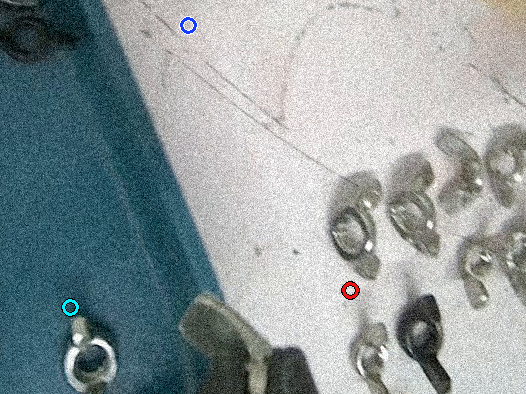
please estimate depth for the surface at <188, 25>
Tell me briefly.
It's roughly 21.7 centimetres from the lens.
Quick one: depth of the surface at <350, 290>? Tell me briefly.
25.3 centimetres.
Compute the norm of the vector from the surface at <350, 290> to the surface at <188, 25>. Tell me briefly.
Looks like 12.9 centimetres.
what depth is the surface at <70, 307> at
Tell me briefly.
Its depth is about 22.0 centimetres.
